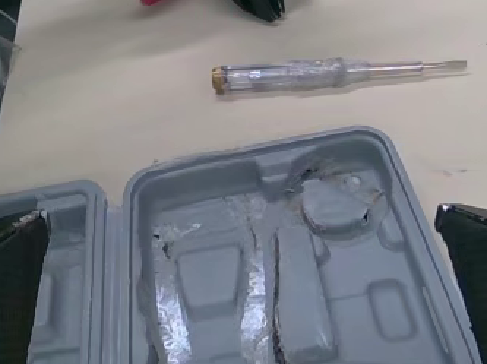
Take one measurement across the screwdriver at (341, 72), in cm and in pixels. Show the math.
Physical size ~ 13.0 cm
Edge pixels: (212, 82), (466, 63)
Apparent size = sqrt((466 - 212)**2 + (82 - 63)**2) = 255 px
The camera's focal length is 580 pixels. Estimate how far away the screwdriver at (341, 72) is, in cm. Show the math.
Depth = focal length * physical size / apparent size = 580 * 13.0 / 255 = 29.6 cm
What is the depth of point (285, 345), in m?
0.203
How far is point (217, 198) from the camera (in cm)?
25.9
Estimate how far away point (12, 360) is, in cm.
8.1
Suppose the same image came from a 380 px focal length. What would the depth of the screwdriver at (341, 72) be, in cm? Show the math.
Depth = focal length * physical size / apparent size = 380 * 13.0 / 255 = 19.4 cm
